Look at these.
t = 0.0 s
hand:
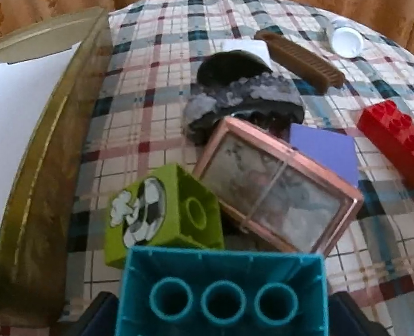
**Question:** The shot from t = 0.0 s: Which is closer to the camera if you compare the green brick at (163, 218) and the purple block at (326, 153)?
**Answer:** Looking at the green brick at (163, 218) and the purple block at (326, 153), what sits nearer the lens is the green brick.

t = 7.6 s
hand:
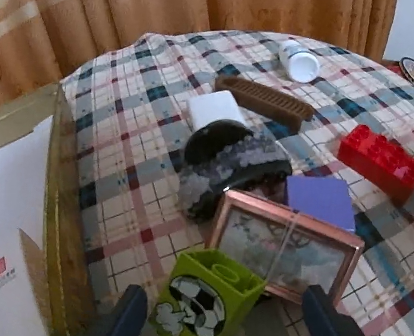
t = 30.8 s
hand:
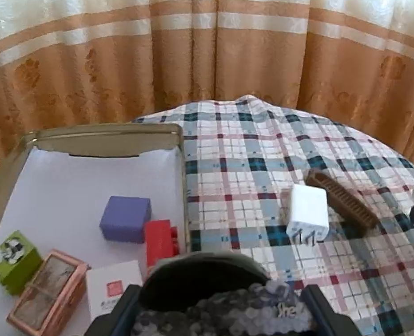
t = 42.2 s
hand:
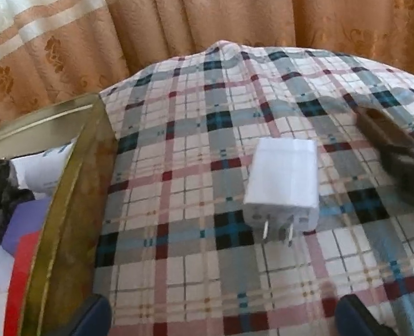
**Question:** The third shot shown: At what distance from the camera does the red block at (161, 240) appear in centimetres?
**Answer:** The image puts the red block at (161, 240) at a depth of 18.6 cm.

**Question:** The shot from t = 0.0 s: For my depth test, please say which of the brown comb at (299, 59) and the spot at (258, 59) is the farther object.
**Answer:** Given the brown comb at (299, 59) and the spot at (258, 59), the farther one from the lens is the brown comb at (299, 59).

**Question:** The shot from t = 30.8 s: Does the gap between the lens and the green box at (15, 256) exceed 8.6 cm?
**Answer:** Yes

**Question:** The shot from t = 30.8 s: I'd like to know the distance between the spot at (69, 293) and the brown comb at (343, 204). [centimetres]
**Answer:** The distance from the spot at (69, 293) to the brown comb at (343, 204) is 26.6 cm.

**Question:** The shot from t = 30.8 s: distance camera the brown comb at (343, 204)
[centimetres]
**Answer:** The brown comb at (343, 204) sits 25.6 cm from the camera.

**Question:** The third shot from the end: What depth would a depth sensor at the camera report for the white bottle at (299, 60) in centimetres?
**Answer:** The z-distance from the camera to the white bottle at (299, 60) is 24.7 cm.

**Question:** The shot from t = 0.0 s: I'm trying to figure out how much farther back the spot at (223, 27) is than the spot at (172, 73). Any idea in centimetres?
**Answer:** The camera's distance to the spot at (223, 27) is greater than its distance to the spot at (172, 73) by 5.5 cm.

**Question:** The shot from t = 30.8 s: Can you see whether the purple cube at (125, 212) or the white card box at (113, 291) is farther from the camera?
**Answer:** Between the purple cube at (125, 212) and the white card box at (113, 291), the more distant from the lens is the purple cube.

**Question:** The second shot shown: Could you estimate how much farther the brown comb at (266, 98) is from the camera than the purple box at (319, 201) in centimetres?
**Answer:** Subtracting the depth of the purple box at (319, 201) from that of the brown comb at (266, 98) gives 8.9 cm.

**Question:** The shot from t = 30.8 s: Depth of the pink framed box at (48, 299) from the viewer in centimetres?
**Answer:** In camera coordinates, the pink framed box at (48, 299) has a depth of 15.2 cm.

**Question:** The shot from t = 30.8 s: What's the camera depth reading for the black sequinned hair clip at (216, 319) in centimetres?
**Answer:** Measured from the camera, the black sequinned hair clip at (216, 319) is 8.0 cm away.

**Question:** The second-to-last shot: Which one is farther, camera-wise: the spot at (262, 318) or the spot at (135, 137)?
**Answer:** Depth comparison of the spot at (262, 318) and the spot at (135, 137): the farther is the spot at (135, 137).

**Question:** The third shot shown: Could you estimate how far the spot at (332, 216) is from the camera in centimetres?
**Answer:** From where the picture was taken, the spot at (332, 216) is about 26.0 cm away.

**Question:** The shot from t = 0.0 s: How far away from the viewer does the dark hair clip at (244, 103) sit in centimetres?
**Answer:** The image puts the dark hair clip at (244, 103) at a depth of 14.9 cm.

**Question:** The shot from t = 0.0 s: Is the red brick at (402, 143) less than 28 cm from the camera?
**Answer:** Yes

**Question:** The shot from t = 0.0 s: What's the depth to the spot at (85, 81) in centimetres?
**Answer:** The spot at (85, 81) has a depth from the camera of 17.6 cm.

